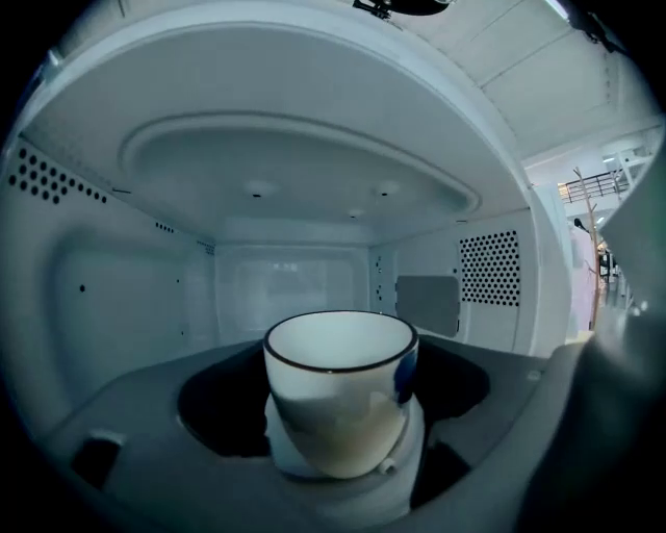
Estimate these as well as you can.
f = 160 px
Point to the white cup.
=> x=338, y=390
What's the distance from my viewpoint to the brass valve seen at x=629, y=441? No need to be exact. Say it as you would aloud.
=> not found
